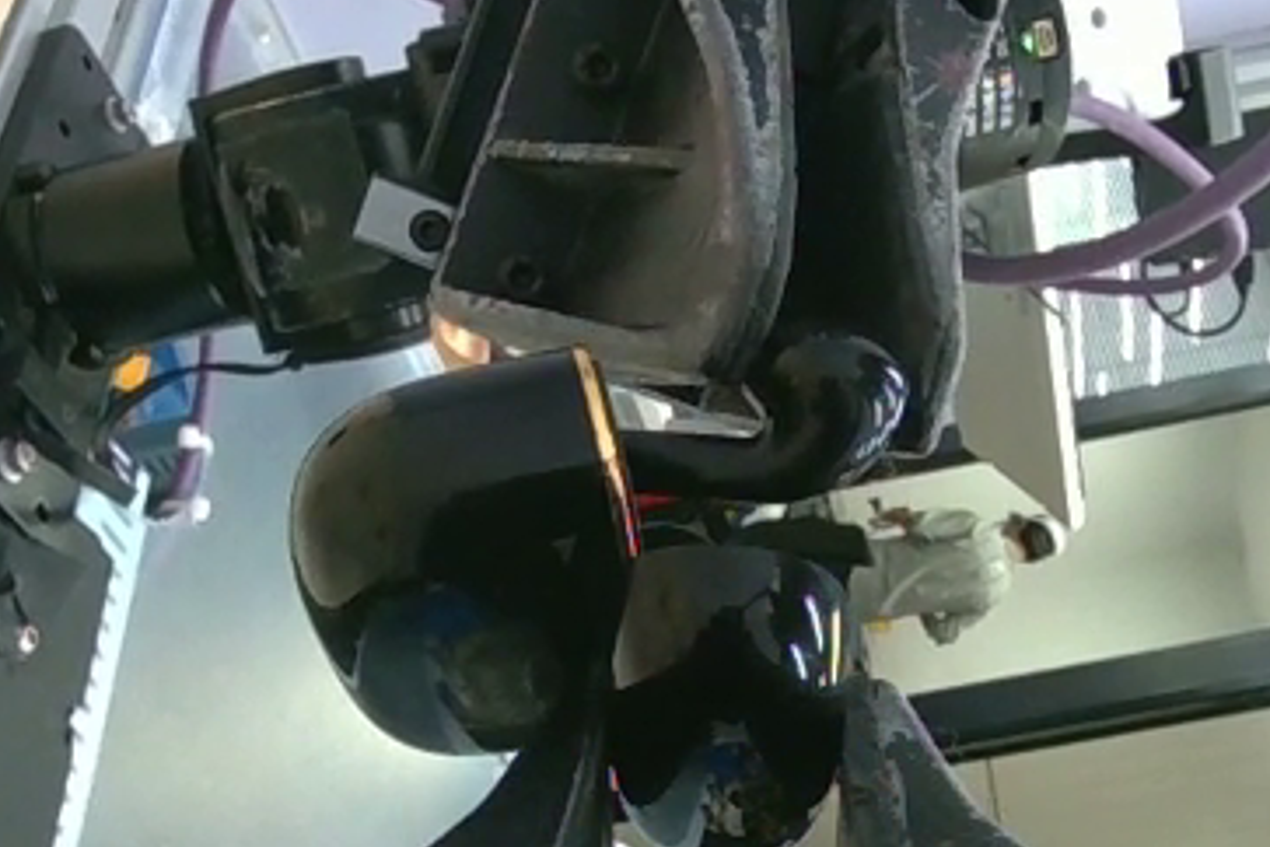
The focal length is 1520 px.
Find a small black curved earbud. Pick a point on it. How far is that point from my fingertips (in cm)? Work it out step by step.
Where the fingertips would meet: pixel (734, 715), depth ≈ 14.9 cm
Small black curved earbud: pixel (725, 712), depth ≈ 12.8 cm
Ahead = object depth - fingertip depth = 12.8 - 14.9 = -2.1 cm
Right of the fingertips ≈ -0.1 cm
Down from the fingertips ≈ -0.3 cm
Distance = √(ahead² + right² + down²) = √((-2.1)² + (-0.1)² + (-0.3)²) = 2.1 cm
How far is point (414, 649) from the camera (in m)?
0.134
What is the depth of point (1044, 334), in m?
1.091
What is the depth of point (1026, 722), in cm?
453.6
